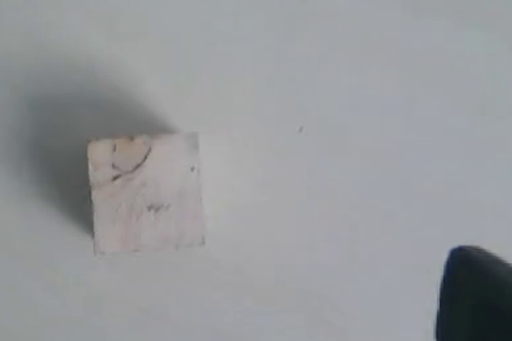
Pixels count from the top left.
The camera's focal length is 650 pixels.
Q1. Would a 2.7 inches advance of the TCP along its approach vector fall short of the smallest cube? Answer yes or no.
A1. yes

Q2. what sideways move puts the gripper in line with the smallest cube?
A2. 0.5 inches left

